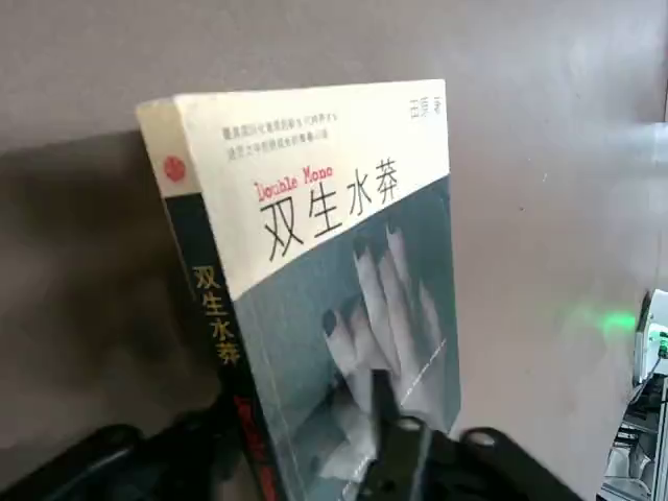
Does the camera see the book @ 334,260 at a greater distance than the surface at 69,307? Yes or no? yes
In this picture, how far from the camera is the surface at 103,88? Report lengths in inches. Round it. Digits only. 5
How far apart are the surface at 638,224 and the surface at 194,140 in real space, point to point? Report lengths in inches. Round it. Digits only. 36
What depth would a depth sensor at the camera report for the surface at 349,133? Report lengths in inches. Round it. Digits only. 6
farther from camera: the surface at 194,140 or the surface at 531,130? surface at 531,130
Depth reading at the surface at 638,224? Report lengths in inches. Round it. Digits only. 30
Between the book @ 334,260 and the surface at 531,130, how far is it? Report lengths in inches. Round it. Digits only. 11
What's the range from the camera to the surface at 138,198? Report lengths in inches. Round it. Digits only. 5
